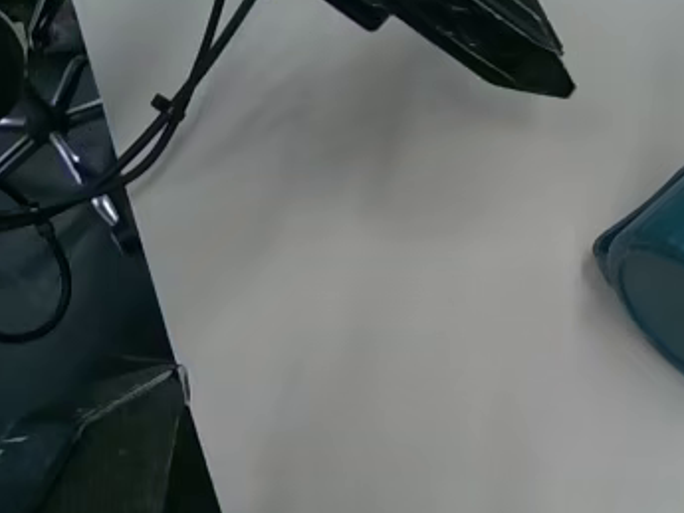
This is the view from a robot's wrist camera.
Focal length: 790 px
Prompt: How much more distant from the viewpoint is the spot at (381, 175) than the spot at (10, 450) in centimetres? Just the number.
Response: 30.2

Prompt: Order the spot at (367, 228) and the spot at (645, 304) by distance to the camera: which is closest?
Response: spot at (645, 304)

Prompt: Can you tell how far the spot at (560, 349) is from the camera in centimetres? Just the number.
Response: 29.6

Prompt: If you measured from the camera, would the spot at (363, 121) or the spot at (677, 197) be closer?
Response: spot at (677, 197)

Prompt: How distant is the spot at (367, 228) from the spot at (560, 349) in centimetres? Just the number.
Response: 10.7

